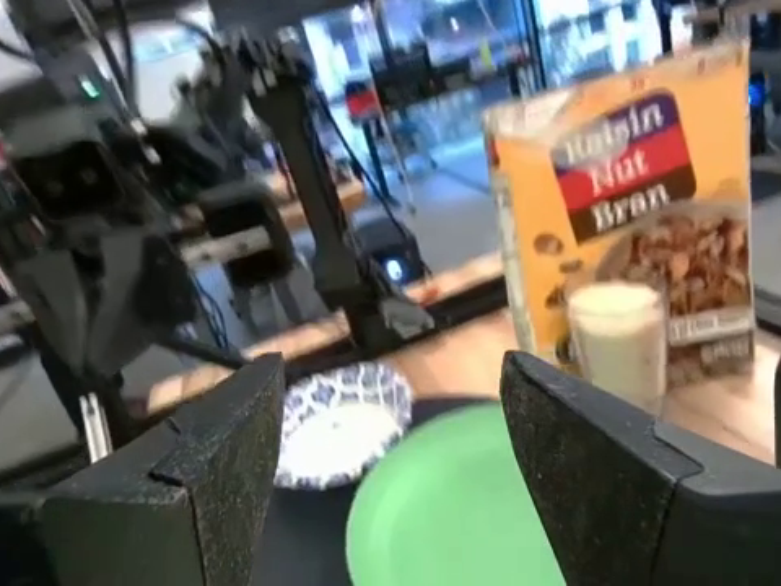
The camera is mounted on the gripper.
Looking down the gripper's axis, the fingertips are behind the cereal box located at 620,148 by 0.378 m.
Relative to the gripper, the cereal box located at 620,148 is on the right.
